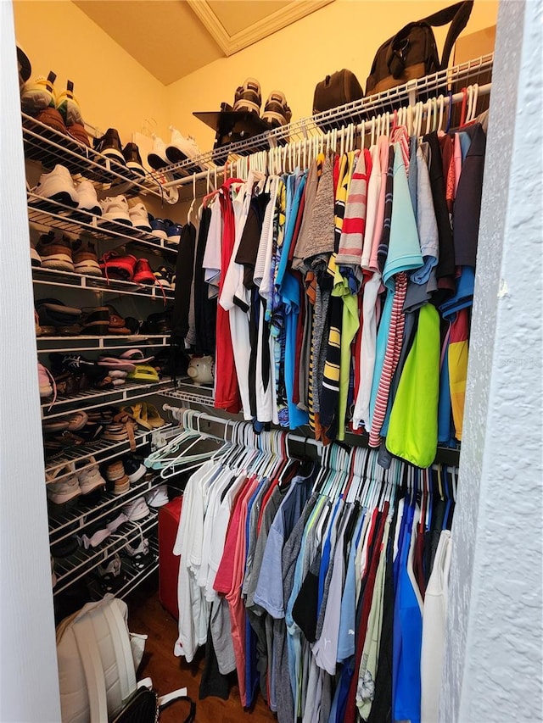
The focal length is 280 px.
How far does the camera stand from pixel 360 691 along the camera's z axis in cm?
68

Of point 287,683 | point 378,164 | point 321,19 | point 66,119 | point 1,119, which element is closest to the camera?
point 1,119

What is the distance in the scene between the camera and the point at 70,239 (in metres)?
1.14

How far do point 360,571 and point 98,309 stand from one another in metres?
1.25

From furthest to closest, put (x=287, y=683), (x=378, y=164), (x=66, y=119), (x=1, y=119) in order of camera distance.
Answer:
(x=66, y=119) → (x=287, y=683) → (x=378, y=164) → (x=1, y=119)

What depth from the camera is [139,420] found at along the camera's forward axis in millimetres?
1347

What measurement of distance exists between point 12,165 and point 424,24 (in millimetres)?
1149

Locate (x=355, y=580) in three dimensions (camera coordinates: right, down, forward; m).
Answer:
(0.22, 0.56, 0.72)

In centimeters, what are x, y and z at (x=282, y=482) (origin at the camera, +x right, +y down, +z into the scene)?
(4, 41, 95)

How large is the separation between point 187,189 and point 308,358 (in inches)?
49.7

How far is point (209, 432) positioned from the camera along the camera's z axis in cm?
153

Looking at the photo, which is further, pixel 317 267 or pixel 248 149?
pixel 248 149

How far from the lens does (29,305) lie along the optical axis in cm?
40

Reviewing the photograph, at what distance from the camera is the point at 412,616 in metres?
0.66

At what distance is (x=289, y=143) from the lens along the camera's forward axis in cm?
104

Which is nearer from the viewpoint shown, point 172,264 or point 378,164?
point 378,164

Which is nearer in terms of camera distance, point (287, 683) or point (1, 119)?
point (1, 119)

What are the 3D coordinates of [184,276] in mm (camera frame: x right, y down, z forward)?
(-351, -343, 1134)

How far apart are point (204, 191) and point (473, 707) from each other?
5.93 feet

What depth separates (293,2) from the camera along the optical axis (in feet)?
4.17

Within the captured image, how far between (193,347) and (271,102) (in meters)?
1.04

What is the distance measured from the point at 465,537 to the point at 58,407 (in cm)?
133

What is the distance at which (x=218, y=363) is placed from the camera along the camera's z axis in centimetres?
103
